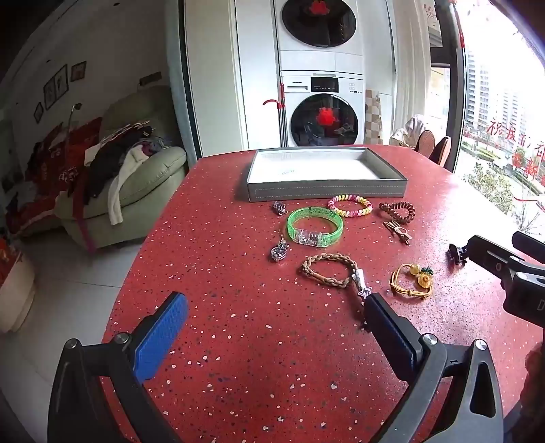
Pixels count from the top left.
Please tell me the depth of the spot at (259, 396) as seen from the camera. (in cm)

12.5

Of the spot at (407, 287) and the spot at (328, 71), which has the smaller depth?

spot at (407, 287)

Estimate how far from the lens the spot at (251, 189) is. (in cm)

33.9

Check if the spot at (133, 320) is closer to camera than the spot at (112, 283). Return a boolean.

true

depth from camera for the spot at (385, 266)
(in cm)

21.8

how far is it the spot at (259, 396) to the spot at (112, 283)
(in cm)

122.8

